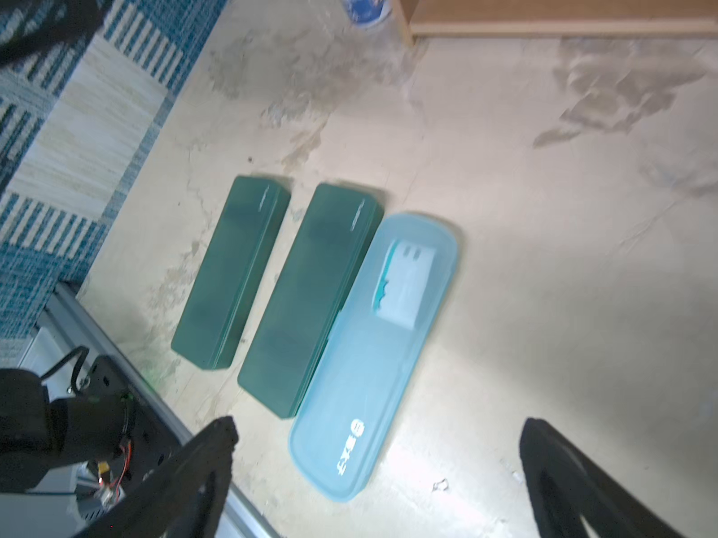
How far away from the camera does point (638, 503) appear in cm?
6.0

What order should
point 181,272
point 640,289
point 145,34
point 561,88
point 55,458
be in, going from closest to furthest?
point 640,289 → point 561,88 → point 55,458 → point 181,272 → point 145,34

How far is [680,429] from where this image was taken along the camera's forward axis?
0.537 feet

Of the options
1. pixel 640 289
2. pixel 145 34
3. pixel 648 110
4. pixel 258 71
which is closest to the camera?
pixel 640 289

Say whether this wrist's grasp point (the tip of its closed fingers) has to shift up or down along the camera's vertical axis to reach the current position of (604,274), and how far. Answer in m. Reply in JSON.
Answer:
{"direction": "up", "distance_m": 0.047}

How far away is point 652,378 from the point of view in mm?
174

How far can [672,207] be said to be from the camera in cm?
19.0

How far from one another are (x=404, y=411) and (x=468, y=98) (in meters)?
0.271

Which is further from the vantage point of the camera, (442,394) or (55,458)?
(55,458)

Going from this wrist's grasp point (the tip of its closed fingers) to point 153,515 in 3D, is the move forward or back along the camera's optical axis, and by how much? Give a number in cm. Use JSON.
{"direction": "back", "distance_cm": 2.9}

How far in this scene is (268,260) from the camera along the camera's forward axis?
0.347 metres

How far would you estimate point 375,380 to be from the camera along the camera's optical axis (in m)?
0.237

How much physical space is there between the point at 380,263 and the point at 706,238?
21.9 centimetres

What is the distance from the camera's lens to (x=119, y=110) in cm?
53.6

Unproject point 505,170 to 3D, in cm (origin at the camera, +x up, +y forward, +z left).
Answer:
(7.8, 24.9, -12.5)

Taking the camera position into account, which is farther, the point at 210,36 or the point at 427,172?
the point at 210,36

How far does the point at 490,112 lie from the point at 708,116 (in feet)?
0.484

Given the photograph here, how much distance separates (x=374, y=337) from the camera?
0.246m

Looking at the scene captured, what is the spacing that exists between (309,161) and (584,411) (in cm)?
33.4

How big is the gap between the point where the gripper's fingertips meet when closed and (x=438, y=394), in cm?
14.9

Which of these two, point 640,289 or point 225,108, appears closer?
point 640,289

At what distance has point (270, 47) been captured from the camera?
0.456m

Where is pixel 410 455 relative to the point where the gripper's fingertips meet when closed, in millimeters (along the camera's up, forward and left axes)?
(-81, 132, -33)

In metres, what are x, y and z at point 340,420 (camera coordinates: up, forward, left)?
(-0.112, 0.242, 0.014)

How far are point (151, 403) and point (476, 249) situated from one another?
0.395m

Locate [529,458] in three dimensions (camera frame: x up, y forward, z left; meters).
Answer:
(-0.054, 0.090, -0.053)

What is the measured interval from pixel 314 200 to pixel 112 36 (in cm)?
48.3
